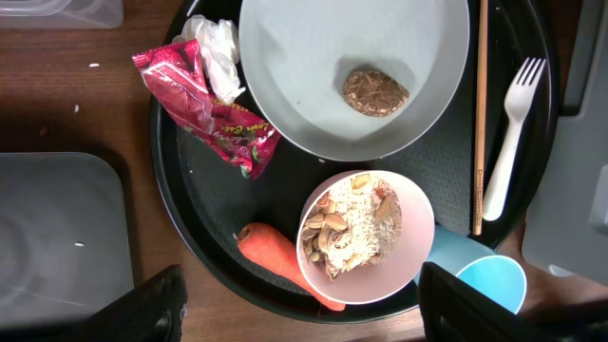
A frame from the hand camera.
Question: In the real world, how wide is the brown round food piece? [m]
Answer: 0.048

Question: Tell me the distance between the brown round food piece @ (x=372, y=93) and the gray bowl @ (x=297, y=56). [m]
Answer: 0.067

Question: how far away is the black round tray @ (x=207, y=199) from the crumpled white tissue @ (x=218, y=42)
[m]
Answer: 0.128

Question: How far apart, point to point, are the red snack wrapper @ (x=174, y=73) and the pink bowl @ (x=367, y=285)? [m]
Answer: 0.232

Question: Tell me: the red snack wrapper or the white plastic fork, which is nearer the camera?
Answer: red snack wrapper

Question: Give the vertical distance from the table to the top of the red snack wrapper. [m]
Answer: 0.048

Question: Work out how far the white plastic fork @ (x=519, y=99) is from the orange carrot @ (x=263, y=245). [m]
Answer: 0.273

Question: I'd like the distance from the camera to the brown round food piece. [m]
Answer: 0.243

